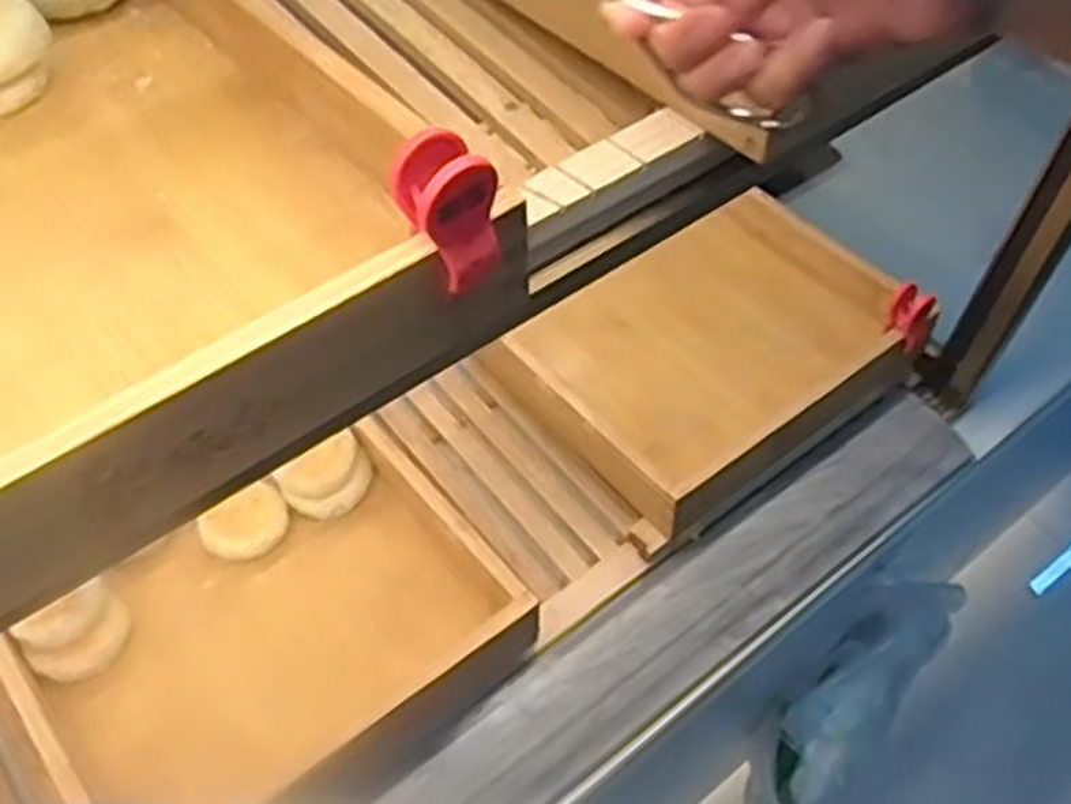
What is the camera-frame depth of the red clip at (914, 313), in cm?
83.7
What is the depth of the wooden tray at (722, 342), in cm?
88.0
